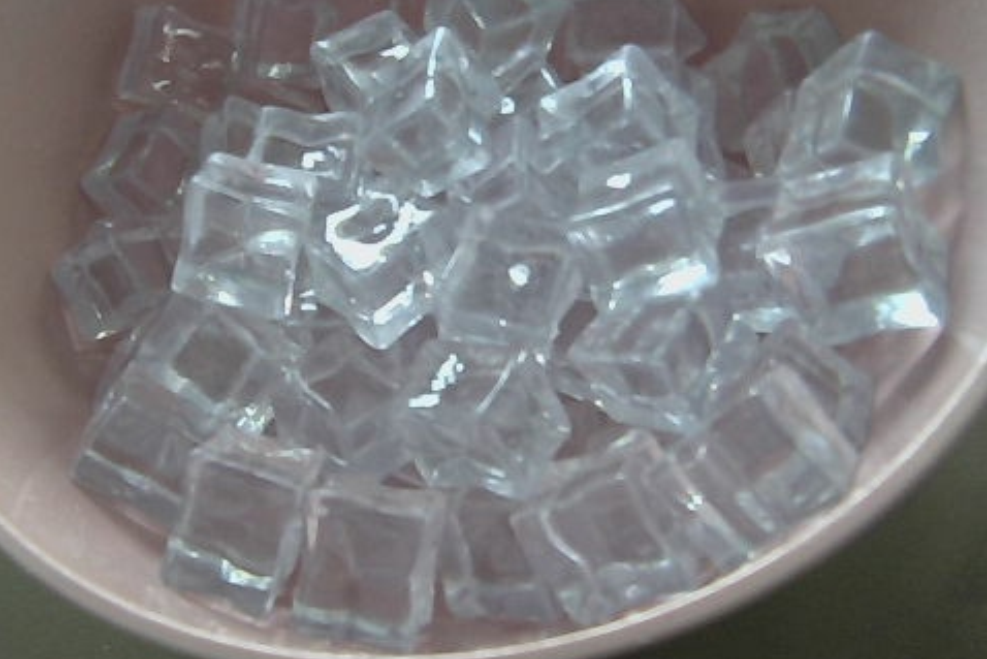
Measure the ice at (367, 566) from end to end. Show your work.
Actual size ≈ 2.7 cm
Opposite edges: (358, 641), (378, 485)
Apparent size = sqrt((378 - 358)^2 + (641 - 485)^2) = 157 px
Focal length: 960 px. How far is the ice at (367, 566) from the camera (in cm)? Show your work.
Distance = focal length * actual size / apparent size = 960 * 2.7 / 157 = 16.5 cm
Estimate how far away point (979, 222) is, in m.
0.151
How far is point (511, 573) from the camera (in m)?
0.167
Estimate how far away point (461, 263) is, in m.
0.189
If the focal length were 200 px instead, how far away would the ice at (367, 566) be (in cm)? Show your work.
Distance = focal length * actual size / apparent size = 200 * 2.7 / 157 = 3.4 cm
